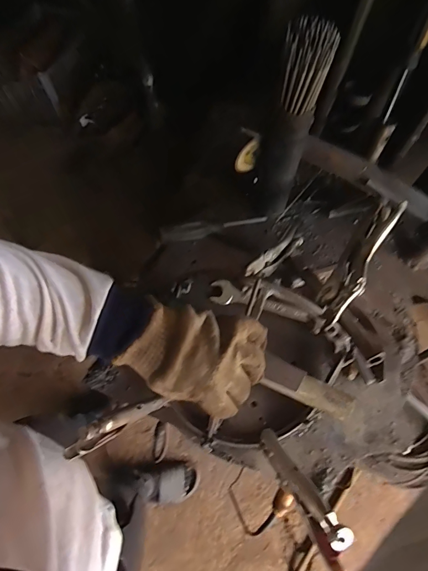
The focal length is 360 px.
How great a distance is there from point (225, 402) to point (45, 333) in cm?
18.5

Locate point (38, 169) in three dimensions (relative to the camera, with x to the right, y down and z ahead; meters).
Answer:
(-0.843, -0.559, 1.750)

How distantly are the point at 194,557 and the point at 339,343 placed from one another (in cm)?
102.8

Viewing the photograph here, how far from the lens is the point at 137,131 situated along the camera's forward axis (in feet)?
5.265

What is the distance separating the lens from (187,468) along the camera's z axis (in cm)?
118.3

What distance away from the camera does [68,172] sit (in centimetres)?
175.6

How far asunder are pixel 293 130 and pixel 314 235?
0.209m

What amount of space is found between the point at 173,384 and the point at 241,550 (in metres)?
1.054

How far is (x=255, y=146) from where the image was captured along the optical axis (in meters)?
0.530

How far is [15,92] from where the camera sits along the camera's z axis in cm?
153.4

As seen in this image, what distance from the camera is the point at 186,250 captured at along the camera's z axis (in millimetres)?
577

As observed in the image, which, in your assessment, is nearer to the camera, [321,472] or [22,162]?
[321,472]

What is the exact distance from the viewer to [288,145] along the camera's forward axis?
49.0 centimetres

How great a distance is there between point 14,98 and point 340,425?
5.796ft

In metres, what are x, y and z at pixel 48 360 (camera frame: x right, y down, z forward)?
(-0.605, 0.275, 1.337)

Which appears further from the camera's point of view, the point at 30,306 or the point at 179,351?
the point at 179,351

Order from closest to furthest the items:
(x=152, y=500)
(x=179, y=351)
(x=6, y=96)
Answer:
(x=179, y=351), (x=152, y=500), (x=6, y=96)

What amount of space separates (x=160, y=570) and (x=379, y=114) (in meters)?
1.320

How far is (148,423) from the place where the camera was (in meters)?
1.266

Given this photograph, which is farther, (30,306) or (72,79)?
(72,79)

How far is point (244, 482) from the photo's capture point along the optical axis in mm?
1192

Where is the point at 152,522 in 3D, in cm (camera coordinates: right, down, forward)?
(-19.3, 74.1, 114.1)

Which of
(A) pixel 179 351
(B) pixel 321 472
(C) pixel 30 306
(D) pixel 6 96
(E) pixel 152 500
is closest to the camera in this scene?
(C) pixel 30 306
